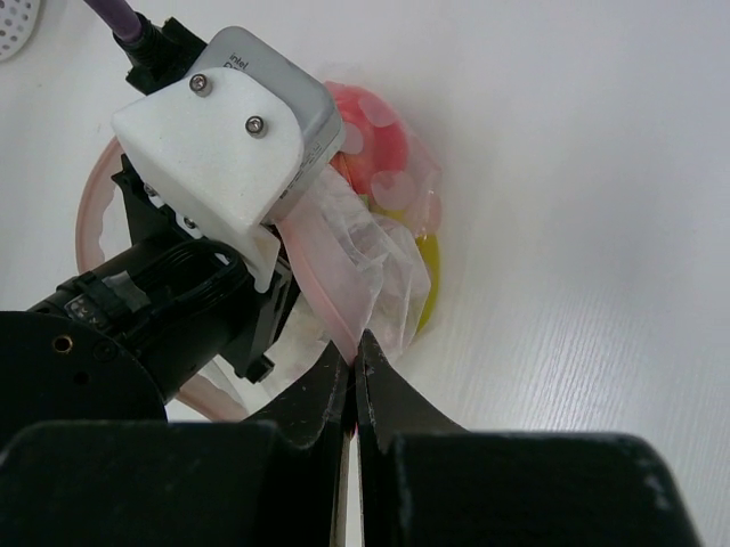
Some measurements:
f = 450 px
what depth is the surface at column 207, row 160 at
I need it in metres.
0.119
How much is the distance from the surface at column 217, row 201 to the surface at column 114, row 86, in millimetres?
372
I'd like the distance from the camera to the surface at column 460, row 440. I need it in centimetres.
3.4
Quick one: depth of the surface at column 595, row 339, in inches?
11.5
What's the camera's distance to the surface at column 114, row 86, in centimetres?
40.1
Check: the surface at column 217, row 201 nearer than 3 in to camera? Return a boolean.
False
